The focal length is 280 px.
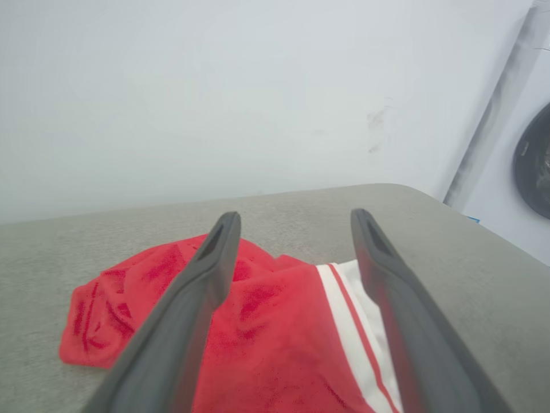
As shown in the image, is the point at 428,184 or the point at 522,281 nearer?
the point at 522,281

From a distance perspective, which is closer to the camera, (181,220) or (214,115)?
(181,220)

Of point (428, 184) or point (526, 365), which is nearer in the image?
point (526, 365)

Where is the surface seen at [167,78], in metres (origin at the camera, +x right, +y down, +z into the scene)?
(-0.185, -0.222, 0.497)

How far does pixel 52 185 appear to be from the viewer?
1.686ft

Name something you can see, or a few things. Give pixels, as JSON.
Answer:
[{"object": "garment", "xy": [276, 332]}]

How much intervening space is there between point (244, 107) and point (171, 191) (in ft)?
0.750

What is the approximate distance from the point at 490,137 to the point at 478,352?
31.68 inches

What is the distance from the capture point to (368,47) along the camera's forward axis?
612mm

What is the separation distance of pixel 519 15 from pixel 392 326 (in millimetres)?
1168

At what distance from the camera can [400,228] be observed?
0.427 meters

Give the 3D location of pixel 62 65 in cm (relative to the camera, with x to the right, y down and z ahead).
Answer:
(-31.8, -21.2, 43.7)

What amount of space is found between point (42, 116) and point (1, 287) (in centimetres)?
31.9

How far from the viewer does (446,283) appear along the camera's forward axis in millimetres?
326

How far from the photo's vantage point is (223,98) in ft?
1.805

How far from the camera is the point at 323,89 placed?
62.2 centimetres

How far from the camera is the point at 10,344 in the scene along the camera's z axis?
0.214m

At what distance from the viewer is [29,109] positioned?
448 mm
